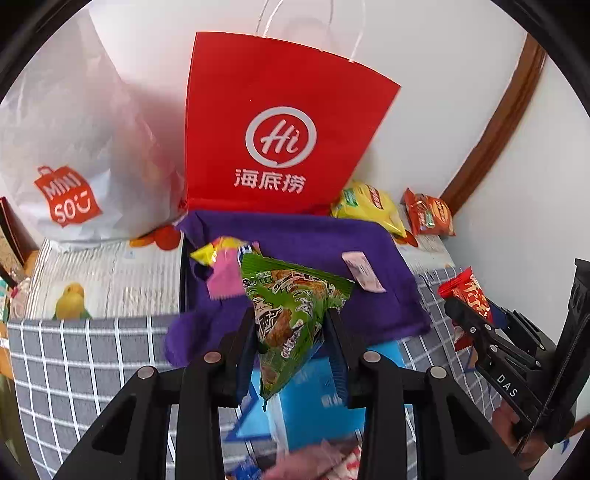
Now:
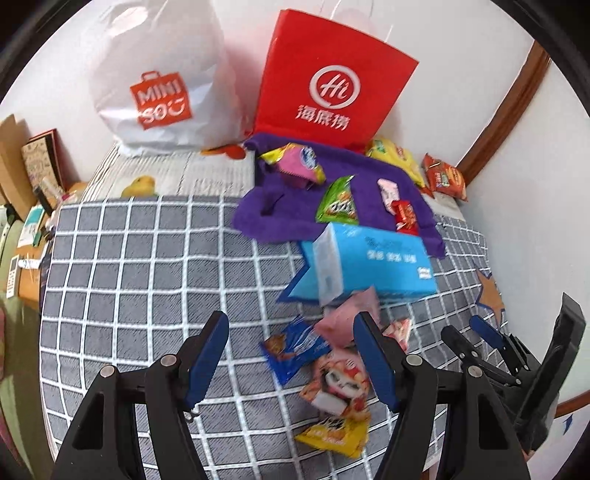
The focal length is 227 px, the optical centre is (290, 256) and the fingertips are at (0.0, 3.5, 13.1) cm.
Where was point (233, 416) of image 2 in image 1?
out of view
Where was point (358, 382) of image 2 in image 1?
out of view
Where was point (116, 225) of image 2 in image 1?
[55, 354]
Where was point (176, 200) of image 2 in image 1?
[103, 327]
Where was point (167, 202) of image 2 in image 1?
[94, 330]
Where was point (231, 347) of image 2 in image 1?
out of view
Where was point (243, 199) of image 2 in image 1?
[171, 328]
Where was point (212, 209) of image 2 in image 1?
[141, 337]
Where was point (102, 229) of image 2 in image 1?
[45, 356]
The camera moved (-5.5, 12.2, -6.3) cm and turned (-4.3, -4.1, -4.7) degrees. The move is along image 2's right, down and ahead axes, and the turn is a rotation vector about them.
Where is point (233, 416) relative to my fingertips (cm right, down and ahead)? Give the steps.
Match in image 1: out of view, so can't triangulate
Depth ≈ 17.0 cm
Right of the camera ≈ -5.4 cm
Down from the camera ≈ 15.1 cm
Offset = (right, down, depth) - fingertips = (-5.4, 15.1, 17.0) - (0.0, 3.5, 13.1) = (-5.4, 11.6, 3.9) cm
If I closed now, would that point be between the fingertips? no
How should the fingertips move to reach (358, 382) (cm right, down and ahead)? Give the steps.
Match in image 1: out of view, so can't triangulate
Depth ≈ 18.3 cm
Right of the camera ≈ 6.4 cm
Down from the camera ≈ 11.9 cm
Offset = (right, down, depth) - fingertips = (6.4, 11.9, 18.3) - (0.0, 3.5, 13.1) = (6.4, 8.4, 5.2) cm
If I closed now, would that point be between the fingertips? no
